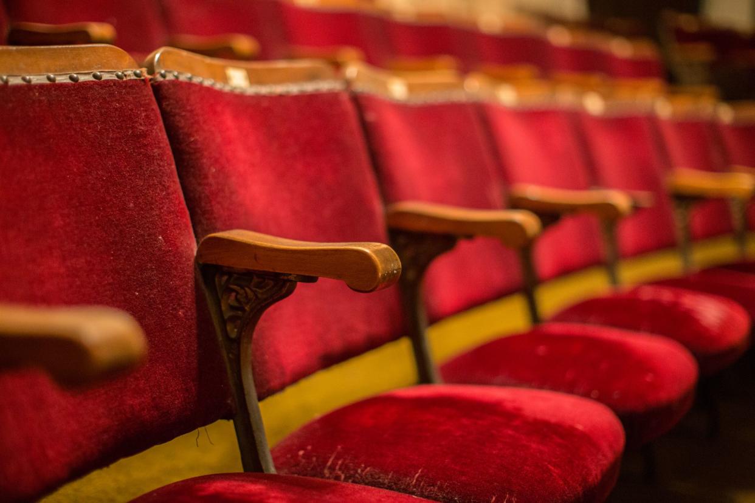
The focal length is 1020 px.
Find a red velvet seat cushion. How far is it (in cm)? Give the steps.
Pixel: (591, 370)
Endpoints: (448, 361), (693, 388)
Span in pixels = sqrt((693 - 448)^2 + (388 - 361)^2) = 246 px
True span ≈ 38.0 cm
Depth = focal length * true span / span in pixels = 1020 * 38.0 / 246 = 157.6 cm
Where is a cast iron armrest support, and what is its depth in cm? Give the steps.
Pixel: (261, 287)
Endpoints: (243, 465), (306, 241)
Span in pixels = sqrt((306 - 243)^2 + (465 - 241)^2) = 233 px
True span ≈ 28.0 cm
Depth = focal length * true span / span in pixels = 1020 * 28.0 / 233 = 122.6 cm
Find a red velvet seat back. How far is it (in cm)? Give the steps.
Pixel: (289, 200)
Endpoints: (233, 92), (348, 356)
Span in pixels = sqrt((348 - 233)^2 + (356 - 92)^2) = 288 px
True span ≈ 39.7 cm
Depth = focal length * true span / span in pixels = 1020 * 39.7 / 288 = 140.6 cm
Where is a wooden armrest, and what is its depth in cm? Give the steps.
Pixel: (303, 258)
Endpoints: (199, 246), (400, 270)
Span in pixels = sqrt((400 - 199)^2 + (270 - 246)^2) = 202 px
True span ≈ 23.1 cm
Depth = focal length * true span / span in pixels = 1020 * 23.1 / 202 = 116.6 cm
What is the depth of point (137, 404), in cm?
115.7
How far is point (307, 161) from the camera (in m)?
1.46
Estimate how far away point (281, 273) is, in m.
1.20
